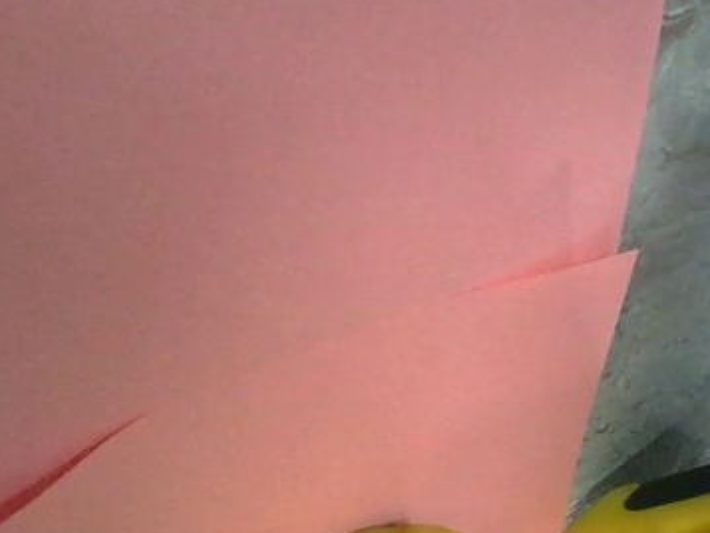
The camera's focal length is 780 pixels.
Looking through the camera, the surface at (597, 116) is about 9.2 centimetres away.
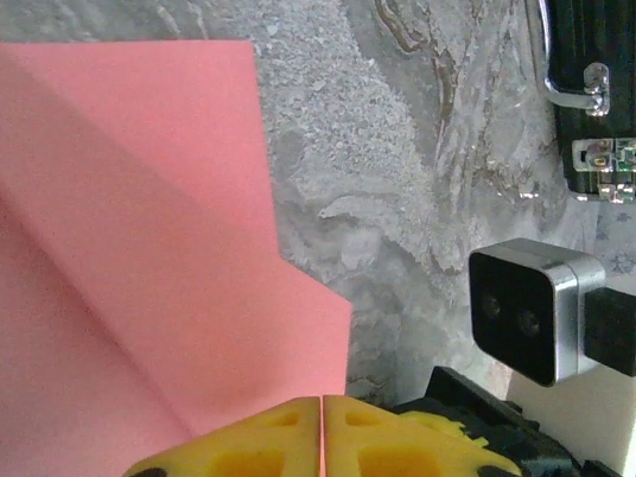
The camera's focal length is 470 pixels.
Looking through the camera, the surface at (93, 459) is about 9.6 centimetres away.
